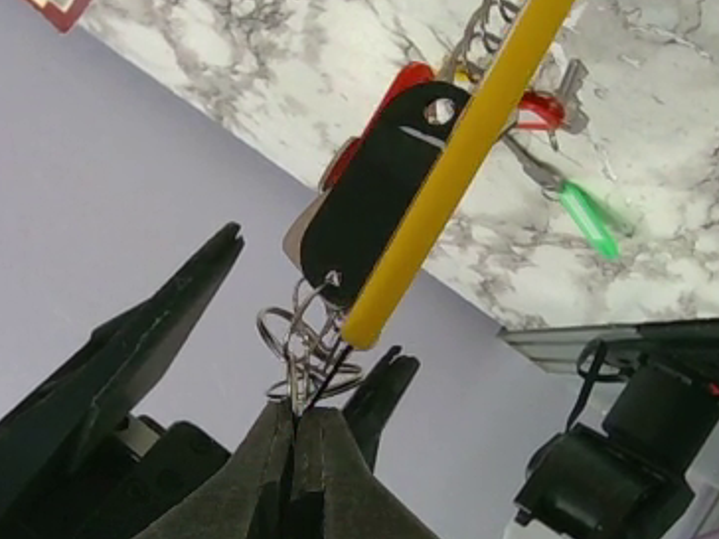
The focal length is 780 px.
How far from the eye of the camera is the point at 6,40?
764 millimetres

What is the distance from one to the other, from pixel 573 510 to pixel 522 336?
0.940 feet

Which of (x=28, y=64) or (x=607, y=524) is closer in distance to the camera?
(x=607, y=524)

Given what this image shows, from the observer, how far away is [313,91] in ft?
1.663

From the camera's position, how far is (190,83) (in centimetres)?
68.2

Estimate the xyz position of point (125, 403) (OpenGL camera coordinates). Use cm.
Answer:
(-5.3, -3.0, -17.2)

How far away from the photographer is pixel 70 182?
0.763m

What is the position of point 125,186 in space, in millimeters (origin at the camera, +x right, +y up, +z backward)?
(-232, 82, -770)

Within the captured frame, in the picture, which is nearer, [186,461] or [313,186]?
[186,461]

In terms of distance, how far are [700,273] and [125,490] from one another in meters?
0.310

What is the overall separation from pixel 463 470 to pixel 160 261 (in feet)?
1.233

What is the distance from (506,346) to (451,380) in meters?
0.069

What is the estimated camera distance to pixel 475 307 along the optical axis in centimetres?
81.7

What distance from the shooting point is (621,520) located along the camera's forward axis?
0.467 metres

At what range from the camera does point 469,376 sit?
2.658ft

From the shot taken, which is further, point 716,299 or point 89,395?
point 716,299

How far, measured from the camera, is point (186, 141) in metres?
0.782
